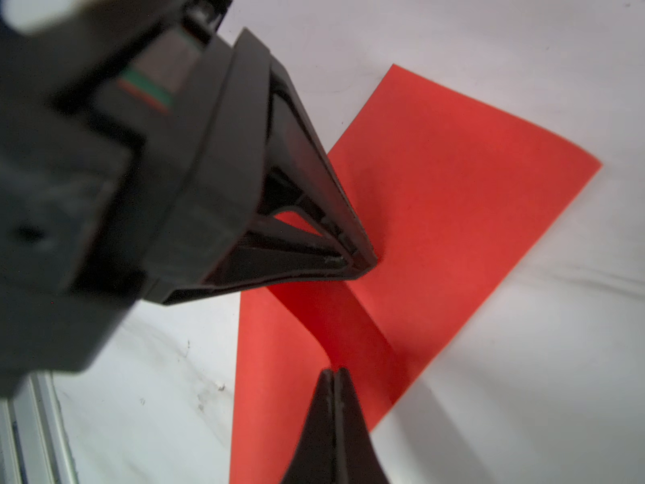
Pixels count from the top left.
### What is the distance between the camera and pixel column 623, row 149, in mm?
The depth is 96mm.

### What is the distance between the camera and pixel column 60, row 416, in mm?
The depth is 188mm.

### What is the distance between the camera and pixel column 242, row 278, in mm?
The depth is 95mm.

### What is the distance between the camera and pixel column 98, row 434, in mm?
The depth is 172mm.

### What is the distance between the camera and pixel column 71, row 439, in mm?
The depth is 179mm.

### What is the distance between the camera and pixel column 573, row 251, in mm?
The depth is 97mm.

